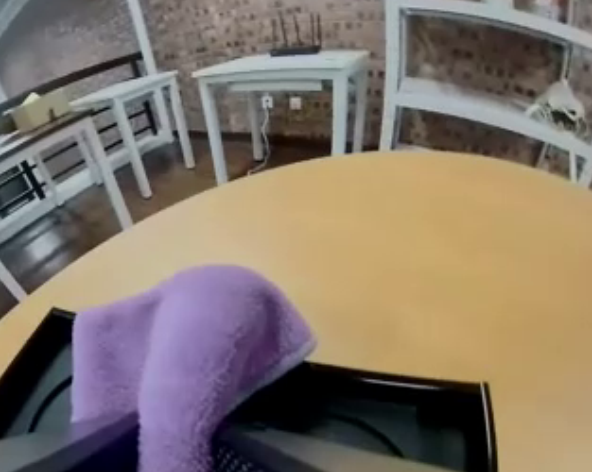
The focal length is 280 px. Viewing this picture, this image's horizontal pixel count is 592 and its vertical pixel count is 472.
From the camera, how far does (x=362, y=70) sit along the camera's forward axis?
159.3 cm

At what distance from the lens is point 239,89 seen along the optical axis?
1464mm

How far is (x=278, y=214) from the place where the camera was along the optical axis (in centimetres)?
25.9

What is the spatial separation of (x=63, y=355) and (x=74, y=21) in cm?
397.3

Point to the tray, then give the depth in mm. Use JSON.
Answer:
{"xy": [411, 406], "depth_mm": 129}

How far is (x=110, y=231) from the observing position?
1.50 meters

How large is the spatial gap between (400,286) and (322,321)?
5.9 centimetres

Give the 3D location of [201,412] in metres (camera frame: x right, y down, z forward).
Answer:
(-0.028, 0.060, 0.081)

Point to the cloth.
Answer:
[184, 365]

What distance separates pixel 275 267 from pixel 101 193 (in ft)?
7.52

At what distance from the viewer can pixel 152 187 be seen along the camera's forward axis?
1.90 metres

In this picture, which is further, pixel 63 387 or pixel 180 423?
pixel 63 387

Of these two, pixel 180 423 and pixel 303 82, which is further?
pixel 303 82

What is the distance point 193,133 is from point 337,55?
1.74m

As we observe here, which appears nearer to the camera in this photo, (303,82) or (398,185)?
(398,185)

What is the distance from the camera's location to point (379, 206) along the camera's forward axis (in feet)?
0.88

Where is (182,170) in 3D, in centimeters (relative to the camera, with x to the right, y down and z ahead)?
(-84.6, -53.3, 209.8)

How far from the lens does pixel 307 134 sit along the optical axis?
2261 millimetres

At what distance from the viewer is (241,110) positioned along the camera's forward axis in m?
2.35
